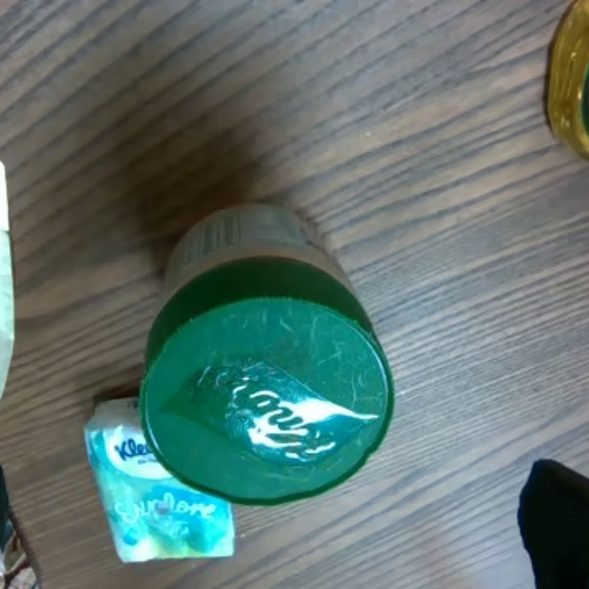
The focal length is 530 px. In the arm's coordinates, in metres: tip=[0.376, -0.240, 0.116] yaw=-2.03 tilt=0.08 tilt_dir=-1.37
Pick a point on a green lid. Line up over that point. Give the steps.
Green lid: pixel (265, 390)
Spot straight below the gripper: (242, 371)
Gap right in the image ≈ 0.006 m
Gap up in the image ≈ -0.005 m
Image right, in the arm's axes = (cos(yaw), sin(yaw)) = (cos(-2.03), sin(-2.03)) = (-0.443, -0.896)
Image up, in the arm's axes = (-sin(yaw), cos(yaw)) = (0.896, -0.443)
Move = gap right * image right + gap up * image up = 0.006 * (-0.443, -0.896) + (-0.005) * (0.896, -0.443) = (-0.007, -0.003) m
Target = tip + move = (0.376, -0.240) + (-0.007, -0.003) = (0.369, -0.243) m
Length of the move = sqrt((-0.007)^2 + (-0.003)^2) = 0.008 m
Lined up before the move (within 0.02 m)? 0.008 < 0.02, so yes
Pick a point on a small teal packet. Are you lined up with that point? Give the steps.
Small teal packet: pixel (172, 522)
Spot straight below the gripper: (242, 371)
Gap right in the image ≈ -0.027 m
Gap up in the image ≈ -0.112 m
Image right, in the arm's axes = (cos(yaw), sin(yaw)) = (cos(-2.03), sin(-2.03)) = (-0.443, -0.896)
Image up, in the arm's axes = (-sin(yaw), cos(yaw)) = (0.896, -0.443)
Move = gap right * image right + gap up * image up = -0.027 * (-0.443, -0.896) + (-0.112) * (0.896, -0.443) = (-0.088, 0.074) m
Target = tip + move = (0.376, -0.240) + (-0.088, 0.074) = (0.288, -0.166) m
Length of the move = sqrt((-0.088)^2 + 0.074^2) = 0.115 m
Lined up (within 0.02 m)? 0.115 >= 0.02, so no
